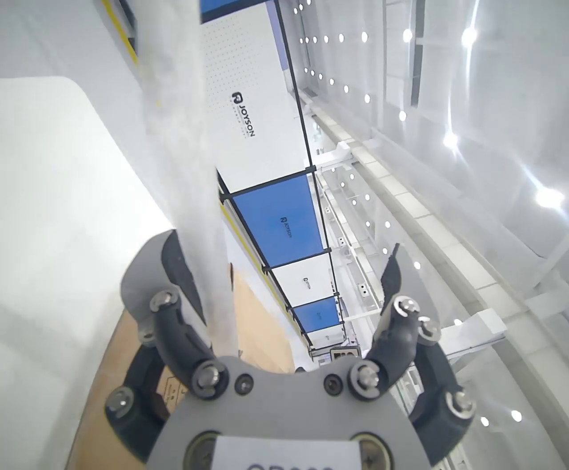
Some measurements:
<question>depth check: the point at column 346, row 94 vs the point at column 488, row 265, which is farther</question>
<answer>the point at column 346, row 94</answer>
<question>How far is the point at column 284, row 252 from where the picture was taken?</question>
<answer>3.22 m</answer>
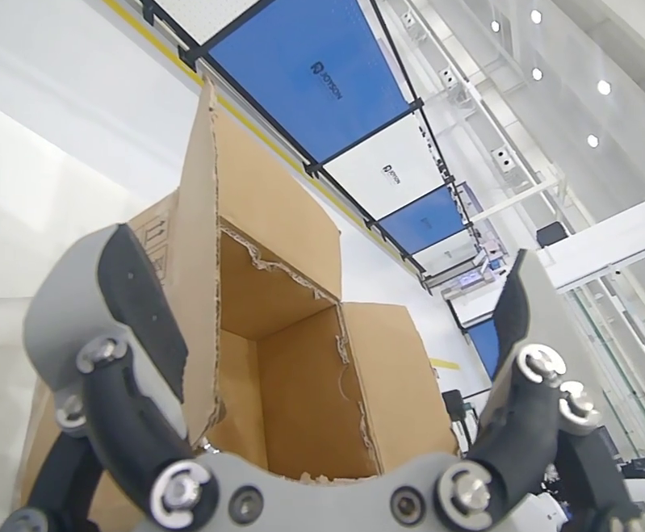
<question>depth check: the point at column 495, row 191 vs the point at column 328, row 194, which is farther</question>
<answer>the point at column 495, row 191</answer>
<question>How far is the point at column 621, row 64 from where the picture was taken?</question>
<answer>6.35 m</answer>
